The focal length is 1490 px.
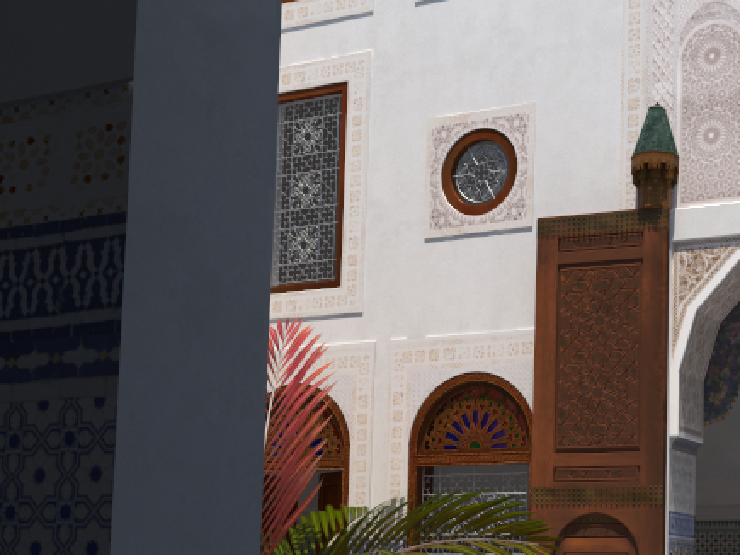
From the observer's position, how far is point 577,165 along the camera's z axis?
637 cm

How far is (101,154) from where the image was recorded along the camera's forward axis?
1251 mm

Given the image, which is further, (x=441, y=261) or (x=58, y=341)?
(x=441, y=261)

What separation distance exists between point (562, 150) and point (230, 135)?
542 centimetres

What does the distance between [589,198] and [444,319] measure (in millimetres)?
842

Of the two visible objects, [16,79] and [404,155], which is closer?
[16,79]

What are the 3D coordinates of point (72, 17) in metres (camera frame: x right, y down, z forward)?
(-0.24, -0.21, 1.29)

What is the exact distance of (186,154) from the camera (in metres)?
1.06

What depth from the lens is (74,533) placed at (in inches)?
46.8

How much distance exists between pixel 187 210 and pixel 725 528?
7.41 meters

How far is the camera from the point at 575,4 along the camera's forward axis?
6.54m

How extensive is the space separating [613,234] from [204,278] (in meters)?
5.17

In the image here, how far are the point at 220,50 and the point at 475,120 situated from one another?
18.6 ft

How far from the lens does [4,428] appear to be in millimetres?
1255

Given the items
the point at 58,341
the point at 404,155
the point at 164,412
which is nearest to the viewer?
the point at 164,412

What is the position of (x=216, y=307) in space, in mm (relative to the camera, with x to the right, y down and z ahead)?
(-106, 22, 1073)

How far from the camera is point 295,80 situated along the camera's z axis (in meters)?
7.35

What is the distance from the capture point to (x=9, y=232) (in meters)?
1.29

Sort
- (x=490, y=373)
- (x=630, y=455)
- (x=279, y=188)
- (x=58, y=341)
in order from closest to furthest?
(x=58, y=341)
(x=630, y=455)
(x=490, y=373)
(x=279, y=188)

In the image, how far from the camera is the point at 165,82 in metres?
1.05

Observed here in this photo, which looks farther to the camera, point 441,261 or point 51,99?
point 441,261

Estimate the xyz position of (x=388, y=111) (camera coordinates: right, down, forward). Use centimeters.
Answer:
(10, -75, 700)

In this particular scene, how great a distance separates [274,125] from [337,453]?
5743 millimetres
